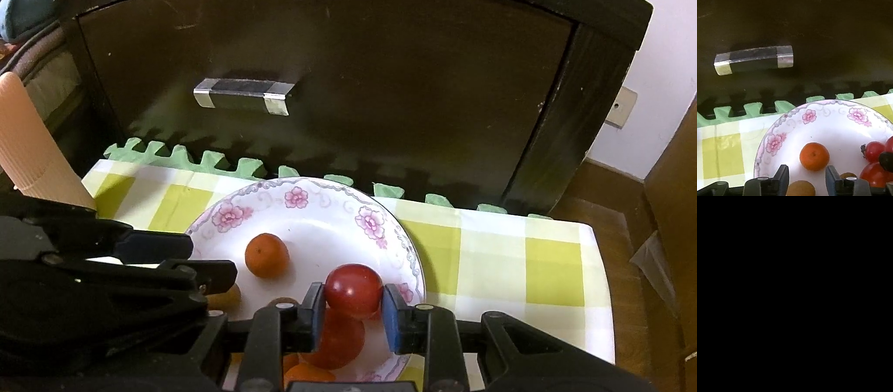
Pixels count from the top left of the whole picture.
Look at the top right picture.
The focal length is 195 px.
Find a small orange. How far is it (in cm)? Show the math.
Pixel: (814, 156)
Opposite edges: (805, 168), (823, 145)
Span in pixels = √((823 - 805)² + (168 - 145)²) = 29 px
Actual span ≈ 3.2 cm
Distance = focal length · actual span / span in pixels = 195 · 3.2 / 29 = 21.5 cm
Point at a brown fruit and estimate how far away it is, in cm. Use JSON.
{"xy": [801, 192], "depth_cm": 18.7}
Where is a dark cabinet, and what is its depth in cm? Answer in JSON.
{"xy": [783, 27], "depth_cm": 19.1}
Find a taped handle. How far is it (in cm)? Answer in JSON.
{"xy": [754, 60], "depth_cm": 19.8}
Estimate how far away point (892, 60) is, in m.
0.256
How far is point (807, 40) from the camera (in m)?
0.209
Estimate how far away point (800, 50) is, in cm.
22.0
